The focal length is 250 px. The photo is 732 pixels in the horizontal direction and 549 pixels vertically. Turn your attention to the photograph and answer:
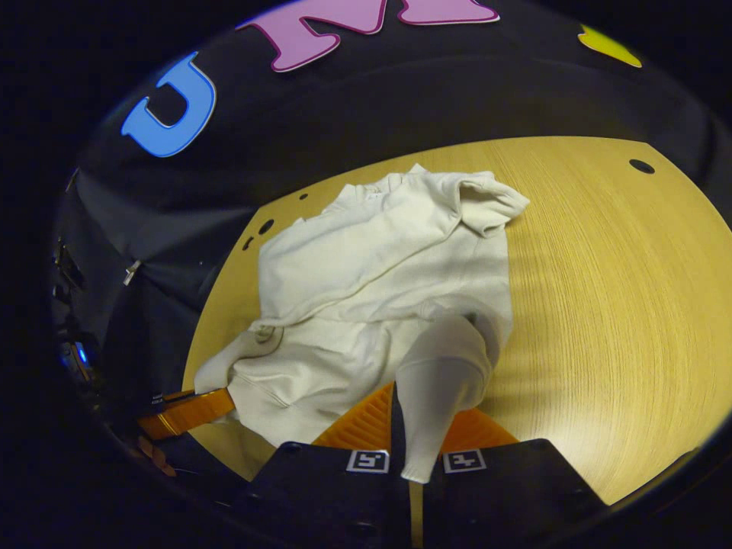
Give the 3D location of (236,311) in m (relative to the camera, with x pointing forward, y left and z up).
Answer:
(0.430, 0.258, -0.079)

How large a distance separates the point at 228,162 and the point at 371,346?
58.8 cm

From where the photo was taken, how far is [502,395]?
0.16 m

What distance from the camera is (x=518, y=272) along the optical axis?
216mm

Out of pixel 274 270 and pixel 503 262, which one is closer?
pixel 503 262

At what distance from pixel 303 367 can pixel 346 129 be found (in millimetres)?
468

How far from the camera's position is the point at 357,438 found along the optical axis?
0.263 ft

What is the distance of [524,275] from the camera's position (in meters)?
0.21

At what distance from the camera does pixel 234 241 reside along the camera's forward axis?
2.459 feet

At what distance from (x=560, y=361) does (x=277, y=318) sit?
322 mm

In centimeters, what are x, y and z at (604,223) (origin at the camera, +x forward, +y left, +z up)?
(18.3, -28.2, 7.6)

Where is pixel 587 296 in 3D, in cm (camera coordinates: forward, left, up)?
(16.0, -20.8, -2.2)

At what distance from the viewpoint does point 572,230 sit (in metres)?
0.20

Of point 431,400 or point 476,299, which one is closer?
point 431,400

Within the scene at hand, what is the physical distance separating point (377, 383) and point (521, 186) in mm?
347

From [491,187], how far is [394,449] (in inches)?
10.22

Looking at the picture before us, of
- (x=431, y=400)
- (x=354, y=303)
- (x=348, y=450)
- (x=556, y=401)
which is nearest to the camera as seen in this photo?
(x=348, y=450)

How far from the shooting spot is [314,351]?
0.27 m

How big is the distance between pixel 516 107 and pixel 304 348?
561mm

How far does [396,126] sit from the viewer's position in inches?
15.43

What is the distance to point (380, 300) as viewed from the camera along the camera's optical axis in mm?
263

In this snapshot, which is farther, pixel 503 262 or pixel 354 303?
pixel 354 303

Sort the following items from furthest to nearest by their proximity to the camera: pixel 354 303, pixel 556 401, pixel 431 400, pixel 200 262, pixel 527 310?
pixel 200 262 → pixel 354 303 → pixel 527 310 → pixel 556 401 → pixel 431 400
